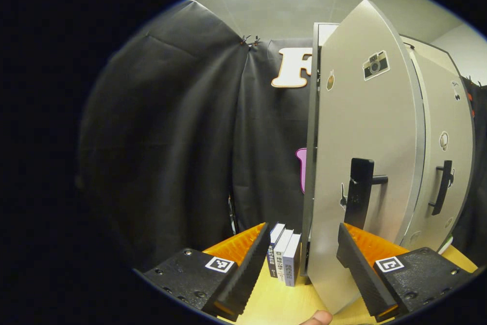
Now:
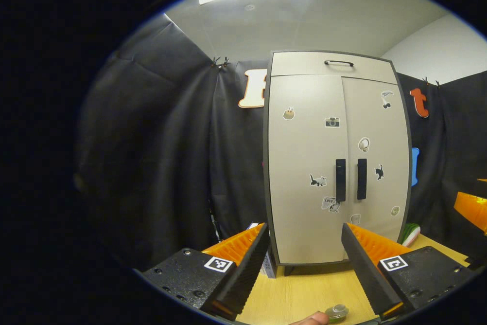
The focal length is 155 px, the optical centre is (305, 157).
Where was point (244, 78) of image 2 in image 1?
[278, 56]
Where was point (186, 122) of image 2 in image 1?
[207, 101]
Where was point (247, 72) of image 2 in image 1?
[281, 50]
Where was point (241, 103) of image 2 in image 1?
[274, 82]
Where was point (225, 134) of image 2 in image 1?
[254, 116]
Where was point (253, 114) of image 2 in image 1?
[288, 96]
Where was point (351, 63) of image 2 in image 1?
[411, 46]
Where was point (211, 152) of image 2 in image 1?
[235, 137]
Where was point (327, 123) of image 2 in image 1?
hidden
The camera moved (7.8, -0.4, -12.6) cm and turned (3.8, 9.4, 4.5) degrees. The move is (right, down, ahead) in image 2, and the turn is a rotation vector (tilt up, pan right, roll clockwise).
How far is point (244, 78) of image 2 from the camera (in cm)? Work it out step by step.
In image 1: (278, 56)
Lens distortion: too large to triangulate
Depth ≈ 81.0 cm
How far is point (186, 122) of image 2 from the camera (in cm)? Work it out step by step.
In image 1: (207, 101)
Lens distortion: too large to triangulate
Depth ≈ 56.6 cm
